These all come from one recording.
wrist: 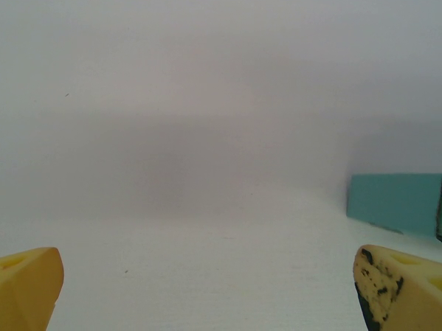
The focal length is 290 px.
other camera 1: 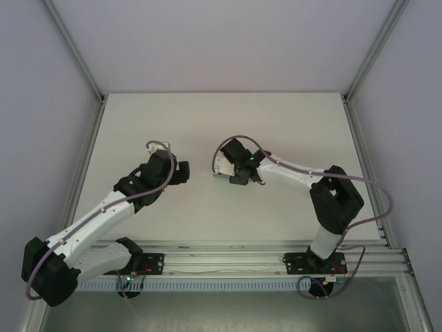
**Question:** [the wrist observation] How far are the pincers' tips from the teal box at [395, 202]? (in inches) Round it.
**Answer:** Estimated at 7 inches.

